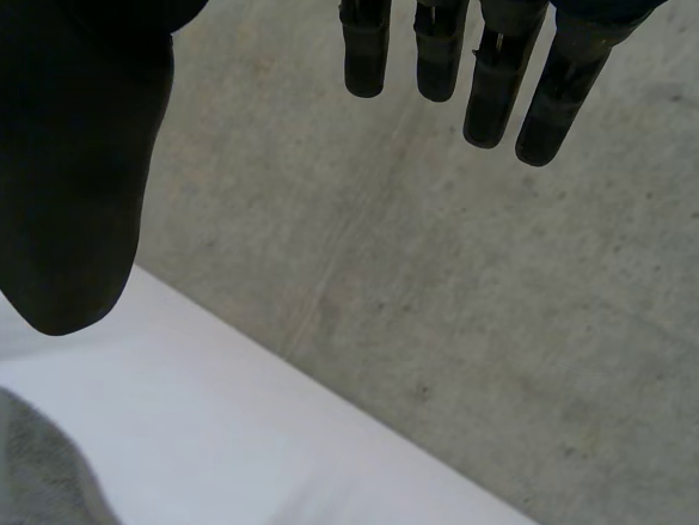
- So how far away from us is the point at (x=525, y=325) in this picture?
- The camera is 62.6 centimeters from the point at (x=525, y=325).
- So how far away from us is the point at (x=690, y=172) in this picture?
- The camera is 56.5 centimeters from the point at (x=690, y=172).
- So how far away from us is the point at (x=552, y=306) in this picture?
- The camera is 61.5 centimeters from the point at (x=552, y=306).
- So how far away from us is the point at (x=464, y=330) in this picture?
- The camera is 65.2 centimeters from the point at (x=464, y=330).
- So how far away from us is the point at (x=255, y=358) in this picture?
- The camera is 69.3 centimeters from the point at (x=255, y=358).
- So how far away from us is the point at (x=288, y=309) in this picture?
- The camera is 73.8 centimeters from the point at (x=288, y=309).
